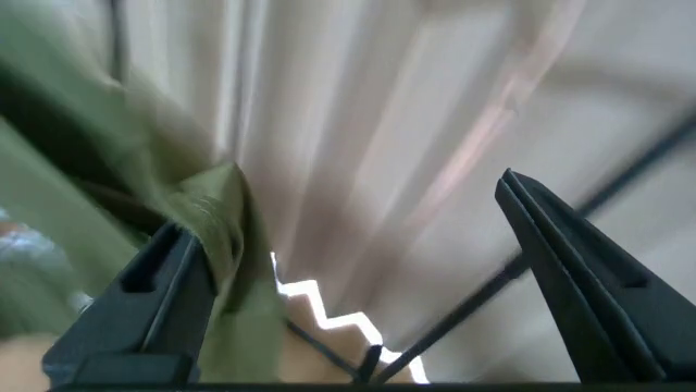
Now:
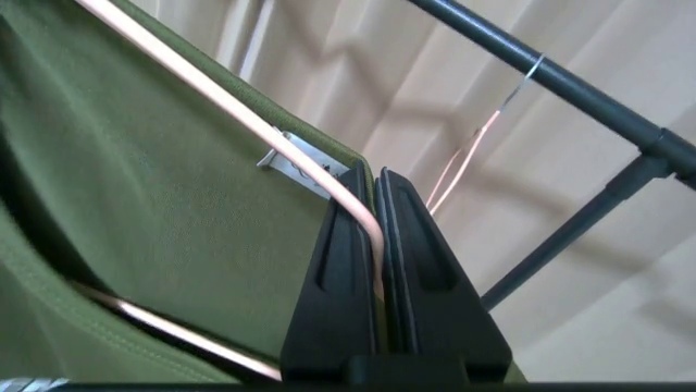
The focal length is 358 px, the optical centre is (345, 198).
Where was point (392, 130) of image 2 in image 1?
[442, 22]
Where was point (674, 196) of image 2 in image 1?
out of view
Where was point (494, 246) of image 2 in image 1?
[575, 155]
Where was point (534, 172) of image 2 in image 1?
[636, 50]
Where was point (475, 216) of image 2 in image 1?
[552, 120]
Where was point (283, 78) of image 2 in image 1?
out of view
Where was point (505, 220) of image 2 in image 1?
[591, 121]
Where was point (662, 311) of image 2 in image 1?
out of view
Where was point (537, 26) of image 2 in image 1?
out of view
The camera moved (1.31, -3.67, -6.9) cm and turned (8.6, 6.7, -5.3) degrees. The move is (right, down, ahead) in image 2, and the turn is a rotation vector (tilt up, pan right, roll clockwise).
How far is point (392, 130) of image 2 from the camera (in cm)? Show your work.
Match in image 1: (442, 22)
Lens distortion: small
With the camera's turn undone = (442, 22) rotated by (-8.6, -6.7, 5.3) degrees = (406, 95)
Shift in y = 95 - 130 = -35 px
Pixels from centre = 95 - 198 = -103 px
Depth = (focal length * move down - pixels from centre * move ahead) / shift = (358 * (-3.67) - (-103) * (-6.9)) / (-35) = (-1313.86 - 710.7) / (-35) = -2024.56 / (-35) = 57.8 cm
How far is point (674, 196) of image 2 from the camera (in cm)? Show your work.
Match in image 1: out of view, so can't triangulate
Estimated depth ≈ 47.8 cm
